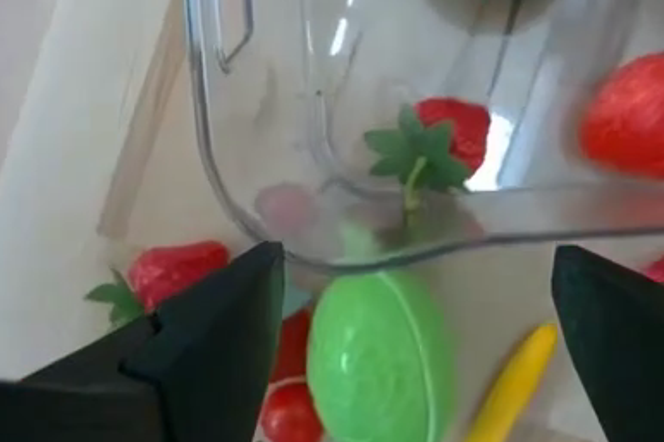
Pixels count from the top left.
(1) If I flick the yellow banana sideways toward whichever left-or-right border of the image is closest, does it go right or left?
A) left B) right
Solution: B)
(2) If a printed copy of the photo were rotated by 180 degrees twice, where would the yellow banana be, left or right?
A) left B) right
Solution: B)
